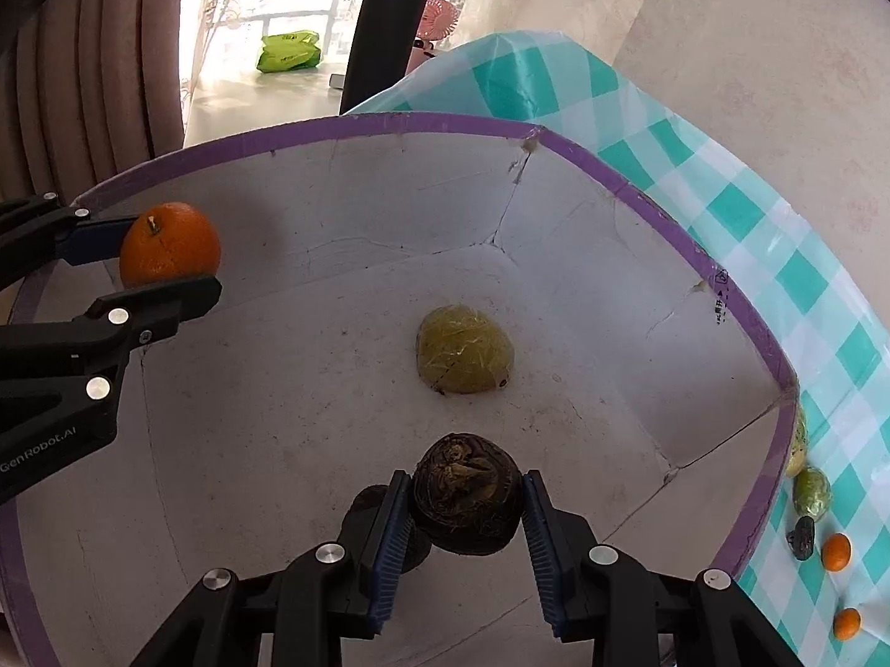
The real-world width of the yellow-green fruit at (x=463, y=350) is close to 5.9 cm.
Going straight from the yellow-green fruit at (x=463, y=350) to the dark brown fruit at (x=466, y=509) covers 12.4 cm.
